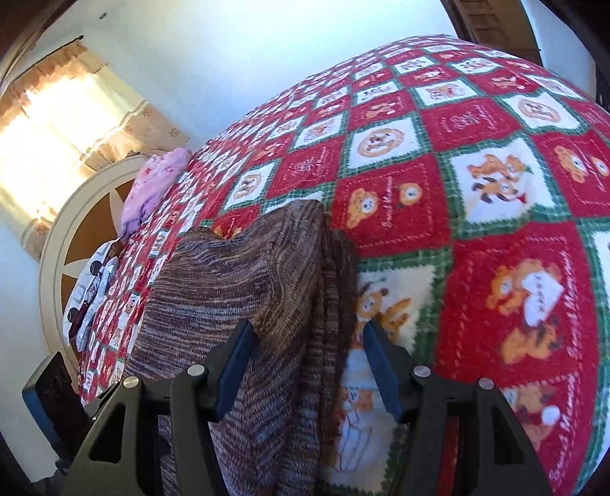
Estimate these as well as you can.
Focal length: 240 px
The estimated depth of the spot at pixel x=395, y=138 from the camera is 20 cm.
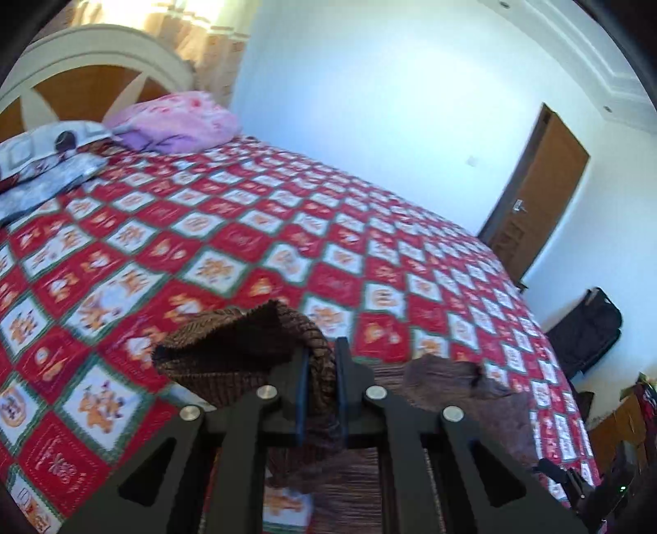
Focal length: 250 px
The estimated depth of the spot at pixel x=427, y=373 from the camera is 33 cm.
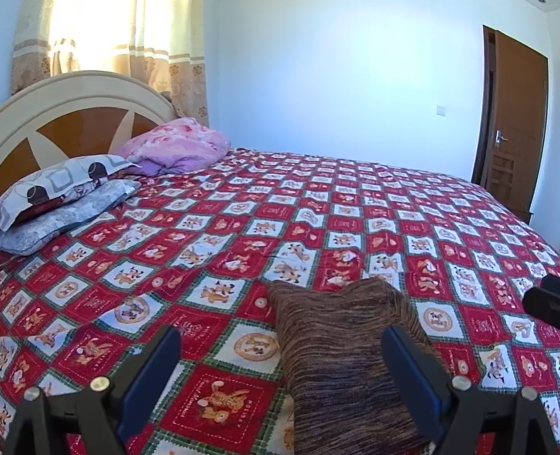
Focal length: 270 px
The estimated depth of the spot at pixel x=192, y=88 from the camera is 173 cm.
